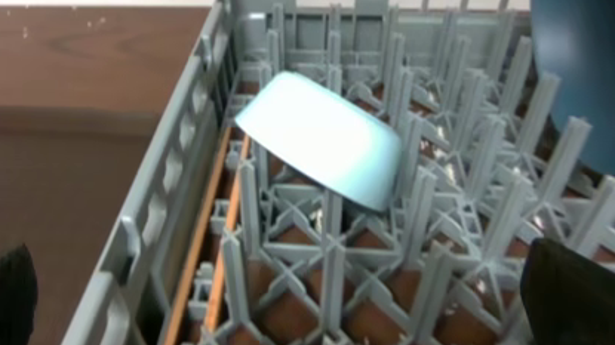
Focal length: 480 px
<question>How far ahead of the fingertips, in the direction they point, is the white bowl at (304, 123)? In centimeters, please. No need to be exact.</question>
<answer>roughly 18 centimeters</answer>
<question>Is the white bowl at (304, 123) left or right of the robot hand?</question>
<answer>right</answer>
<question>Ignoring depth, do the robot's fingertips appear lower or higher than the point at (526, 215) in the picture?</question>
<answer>lower</answer>
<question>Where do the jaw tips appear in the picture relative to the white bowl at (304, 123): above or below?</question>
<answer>below</answer>
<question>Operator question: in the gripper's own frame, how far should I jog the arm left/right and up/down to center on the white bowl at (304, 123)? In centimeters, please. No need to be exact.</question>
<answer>1 centimeter right, 5 centimeters down</answer>
